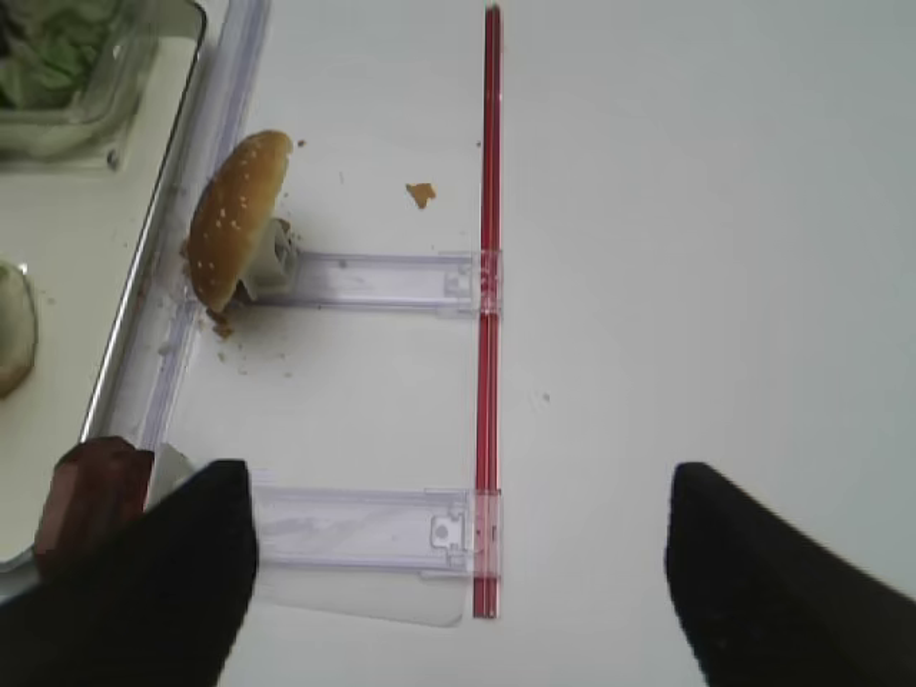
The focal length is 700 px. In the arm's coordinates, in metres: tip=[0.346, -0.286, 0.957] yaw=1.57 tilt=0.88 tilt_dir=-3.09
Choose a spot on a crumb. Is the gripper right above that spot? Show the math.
Crumb: pixel (421, 192)
Spot straight below the gripper: (481, 630)
Error right in the picture ≈ -0.034 m
Error up in the picture ≈ 0.241 m
Picture right, in the arm's axes = (cos(yaw), sin(yaw)) = (cos(1.57), sin(1.57)) = (0.001, 1.000)
Picture up, in the arm's axes = (-sin(yaw), cos(yaw)) = (-1.000, 0.001)
Move = error right × picture right + error up × picture up = -0.034 × (0.001, 1.000) + 0.241 × (-1.000, 0.001) = (-0.241, -0.034) m
Goal = tip + move = (0.346, -0.286) + (-0.241, -0.034) = (0.105, -0.320) m
Length of the move = √((-0.241)² + (-0.034)²) = 0.243 m
Lined up (within 0.02 m)? 0.243 ≥ 0.02, so no
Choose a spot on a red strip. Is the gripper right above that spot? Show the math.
Red strip: pixel (488, 372)
Spot straight below the gripper: (481, 630)
Error right in the picture ≈ 0.005 m
Error up in the picture ≈ 0.122 m
Picture right, in the arm's axes = (cos(yaw), sin(yaw)) = (cos(1.57), sin(1.57)) = (0.001, 1.000)
Picture up, in the arm's axes = (-sin(yaw), cos(yaw)) = (-1.000, 0.001)
Move = error right × picture right + error up × picture up = 0.005 × (0.001, 1.000) + 0.122 × (-1.000, 0.001) = (-0.122, 0.005) m
Goal = tip + move = (0.346, -0.286) + (-0.122, 0.005) = (0.224, -0.281) m
Length of the move = √((-0.122)² + 0.005²) = 0.122 m
Lined up (within 0.02 m)? 0.122 ≥ 0.02, so no
